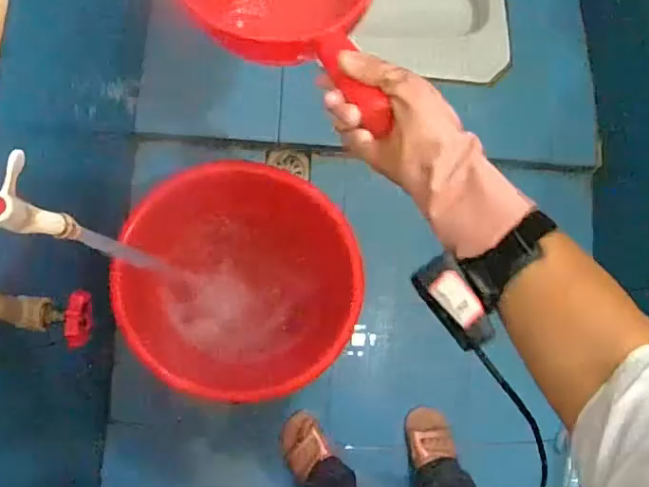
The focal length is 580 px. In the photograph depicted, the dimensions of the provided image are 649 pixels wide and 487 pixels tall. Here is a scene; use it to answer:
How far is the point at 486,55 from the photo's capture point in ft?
3.995

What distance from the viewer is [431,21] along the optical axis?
124.6 centimetres

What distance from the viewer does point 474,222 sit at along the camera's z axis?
1.300ft

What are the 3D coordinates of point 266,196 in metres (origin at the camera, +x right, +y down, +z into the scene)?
(-0.087, -0.071, 0.863)

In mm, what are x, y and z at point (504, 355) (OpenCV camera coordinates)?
(131, 81, 397)

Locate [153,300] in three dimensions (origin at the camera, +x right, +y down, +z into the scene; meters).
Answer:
(-0.295, 0.104, 0.984)

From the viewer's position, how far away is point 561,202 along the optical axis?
121.9 cm

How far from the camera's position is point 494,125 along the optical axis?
4.021ft

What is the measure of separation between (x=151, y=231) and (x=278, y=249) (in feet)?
0.786

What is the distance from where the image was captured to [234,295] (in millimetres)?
999

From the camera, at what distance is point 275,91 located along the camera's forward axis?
1.182m

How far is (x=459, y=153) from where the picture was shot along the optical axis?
40.6cm

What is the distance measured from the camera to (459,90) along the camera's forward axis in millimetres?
1245
